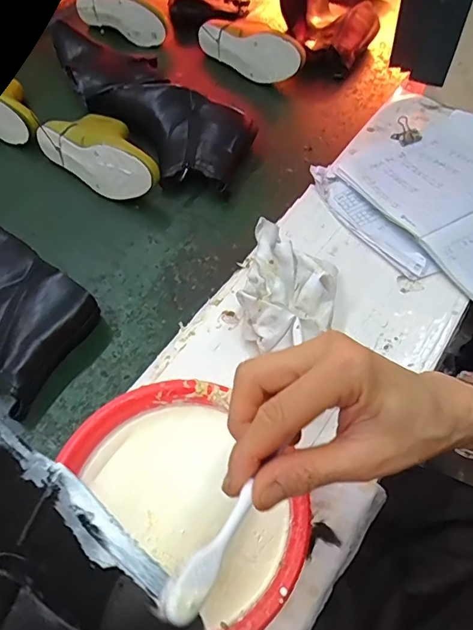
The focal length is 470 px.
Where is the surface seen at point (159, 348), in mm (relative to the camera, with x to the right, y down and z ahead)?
(-88, 39, 537)

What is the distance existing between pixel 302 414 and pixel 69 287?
380mm

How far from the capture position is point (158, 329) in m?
0.553

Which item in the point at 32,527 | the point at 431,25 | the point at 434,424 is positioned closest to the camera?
the point at 32,527

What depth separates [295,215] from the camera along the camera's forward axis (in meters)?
0.603

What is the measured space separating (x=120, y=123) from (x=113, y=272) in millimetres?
281

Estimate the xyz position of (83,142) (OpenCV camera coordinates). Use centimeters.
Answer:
(-22.3, -25.2, 68.9)

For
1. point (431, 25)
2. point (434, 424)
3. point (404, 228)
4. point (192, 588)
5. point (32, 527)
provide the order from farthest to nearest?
point (431, 25) → point (404, 228) → point (434, 424) → point (32, 527) → point (192, 588)

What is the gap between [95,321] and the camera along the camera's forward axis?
1.818 feet

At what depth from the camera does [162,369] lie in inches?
18.98

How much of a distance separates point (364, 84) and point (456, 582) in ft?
2.470

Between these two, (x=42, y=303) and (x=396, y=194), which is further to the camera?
(x=396, y=194)

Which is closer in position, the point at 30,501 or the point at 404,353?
the point at 30,501

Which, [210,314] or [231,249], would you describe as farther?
[231,249]

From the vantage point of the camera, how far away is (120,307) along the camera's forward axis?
57.5cm

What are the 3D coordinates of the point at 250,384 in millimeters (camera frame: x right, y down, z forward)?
(8, 37, 253)

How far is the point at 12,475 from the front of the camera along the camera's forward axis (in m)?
0.248

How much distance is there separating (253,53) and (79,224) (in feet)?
1.441

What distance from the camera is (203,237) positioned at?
63.5cm

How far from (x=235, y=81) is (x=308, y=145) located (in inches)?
9.54

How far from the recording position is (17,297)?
1.755 feet

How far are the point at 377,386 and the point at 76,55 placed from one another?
0.902m

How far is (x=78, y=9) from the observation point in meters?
0.990
